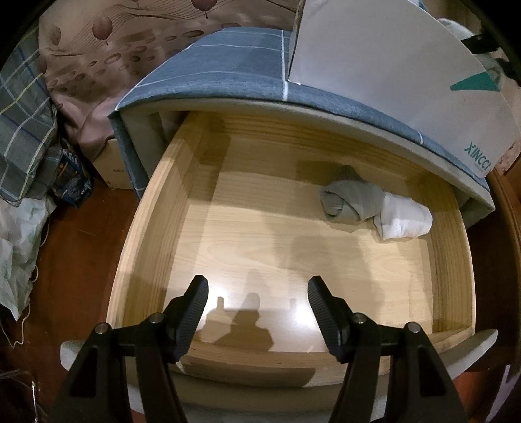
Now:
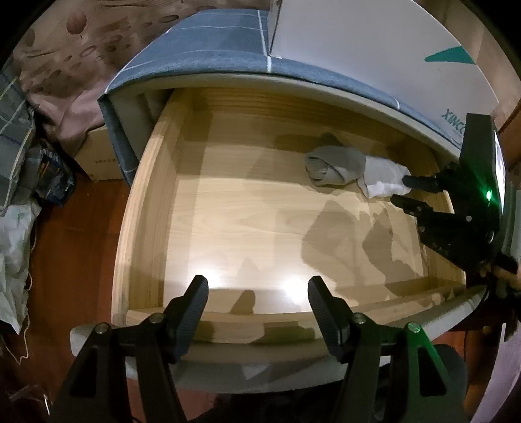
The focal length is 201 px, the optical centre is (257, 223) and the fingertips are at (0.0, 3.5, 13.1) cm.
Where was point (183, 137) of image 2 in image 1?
[197, 159]
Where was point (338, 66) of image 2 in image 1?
[360, 95]
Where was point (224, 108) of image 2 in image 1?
[241, 132]
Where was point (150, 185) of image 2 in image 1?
[157, 206]
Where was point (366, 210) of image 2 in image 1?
[380, 251]
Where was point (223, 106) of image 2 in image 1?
[240, 130]
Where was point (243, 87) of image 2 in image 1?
[257, 114]
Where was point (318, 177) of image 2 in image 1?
[333, 213]
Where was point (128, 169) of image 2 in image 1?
[139, 187]
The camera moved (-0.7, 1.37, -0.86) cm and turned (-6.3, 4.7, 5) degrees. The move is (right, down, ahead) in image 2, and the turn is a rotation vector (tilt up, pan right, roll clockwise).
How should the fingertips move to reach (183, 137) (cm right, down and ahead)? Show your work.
Match in image 1: (197, 159)
Lens distortion: too large to triangulate
Estimated depth: about 22.8 cm
Right of the camera: about -9.5 cm
Down from the camera: about -11.1 cm
From the fingertips = (right, down, depth) - fingertips = (-9.5, -11.1, 22.8) - (0.0, 3.5, 13.1) = (-9.5, -14.6, 9.7) cm
Between the fingers? no
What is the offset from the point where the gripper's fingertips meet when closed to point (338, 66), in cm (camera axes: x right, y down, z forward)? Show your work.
Match in image 1: (360, 95)
Lens distortion: too large to triangulate
Estimated depth: about 12.8 cm
Right of the camera: about 7.3 cm
Down from the camera: about -14.1 cm
From the fingertips = (right, down, depth) - fingertips = (7.3, -14.1, 12.8) - (0.0, 3.5, 13.1) = (7.3, -17.6, -0.3) cm
Between the fingers? no
